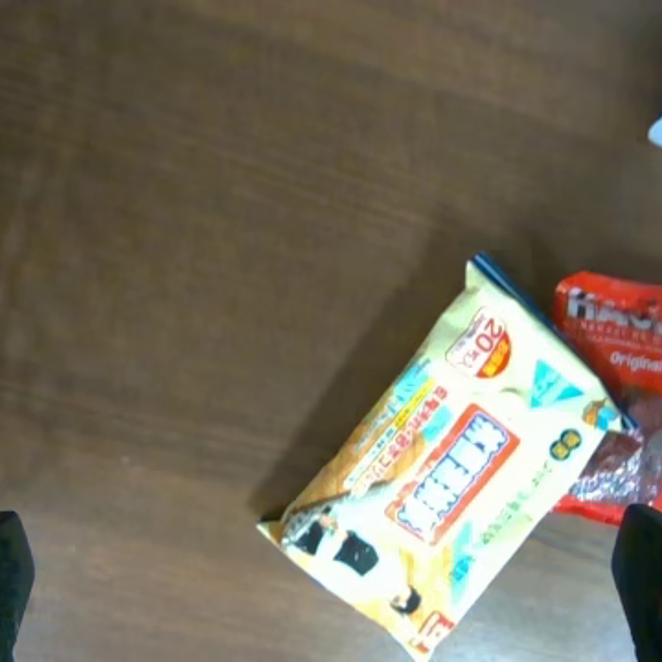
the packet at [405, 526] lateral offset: 4.6 centimetres right
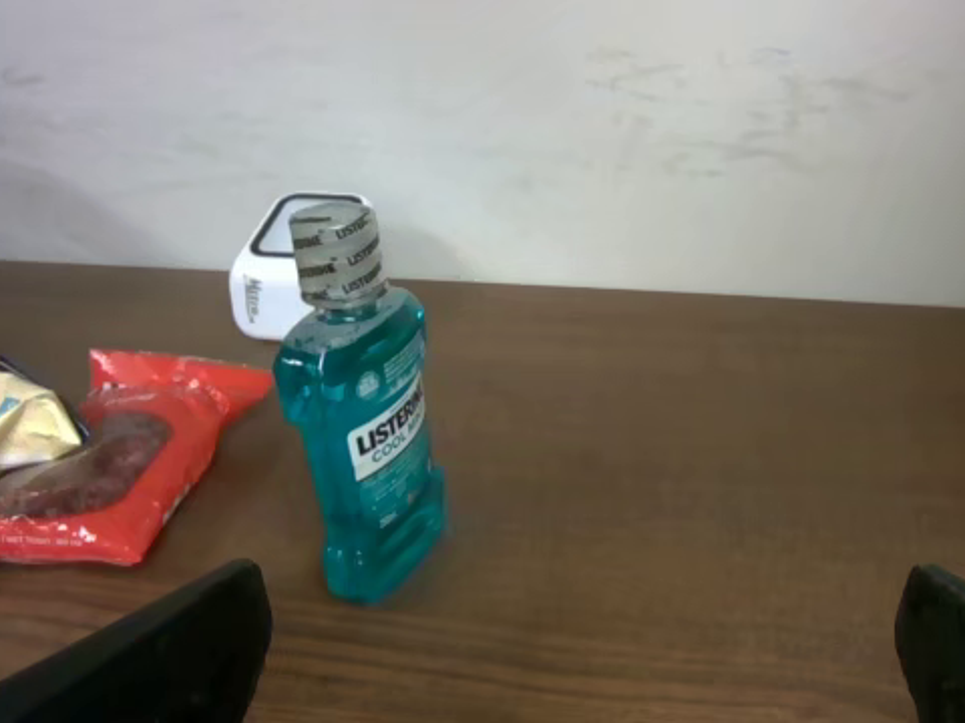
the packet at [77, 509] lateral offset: 24.0 centimetres left
